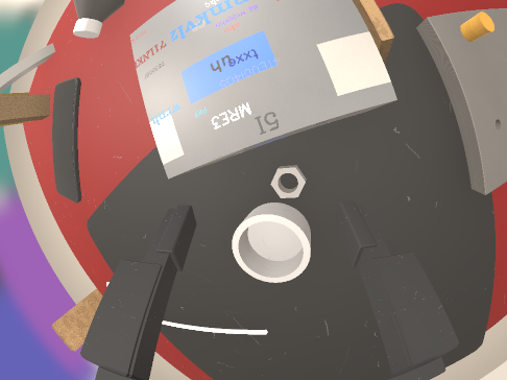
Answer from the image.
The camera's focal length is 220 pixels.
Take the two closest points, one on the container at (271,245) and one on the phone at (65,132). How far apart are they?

0.22 m

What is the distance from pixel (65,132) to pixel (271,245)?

0.28 m

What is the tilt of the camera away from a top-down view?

22°

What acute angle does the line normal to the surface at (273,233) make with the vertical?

0°

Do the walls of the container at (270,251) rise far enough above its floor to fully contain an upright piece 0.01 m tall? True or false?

True

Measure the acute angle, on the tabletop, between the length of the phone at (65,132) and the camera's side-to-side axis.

83°

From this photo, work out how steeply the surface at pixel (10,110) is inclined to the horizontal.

90°

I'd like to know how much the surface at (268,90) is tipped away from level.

0°

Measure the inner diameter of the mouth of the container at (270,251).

0.04 m

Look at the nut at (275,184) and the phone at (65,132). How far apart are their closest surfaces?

0.24 m

